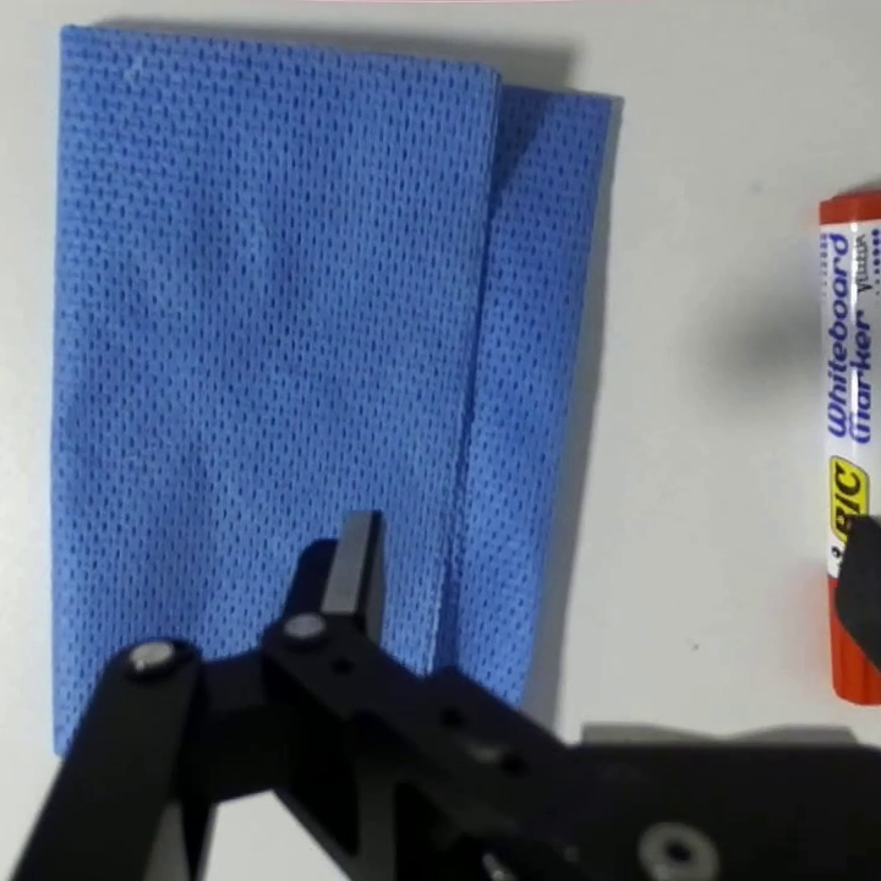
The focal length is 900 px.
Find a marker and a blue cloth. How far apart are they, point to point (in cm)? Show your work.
Marker: pixel (865, 218), depth ≈ 21.3 cm
Blue cloth: pixel (327, 203), depth ≈ 22.0 cm
Difference across the image ≈ 12.9 cm
Depth difference = 22.0 - 21.3 = 0.7 cm
Total distance = sqrt(difference across the image^2 + depth difference^2) = sqrt(12.9^2 + 0.7^2) = 12.9 cm
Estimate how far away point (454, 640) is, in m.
0.254
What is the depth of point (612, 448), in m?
0.245
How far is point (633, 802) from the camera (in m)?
0.080
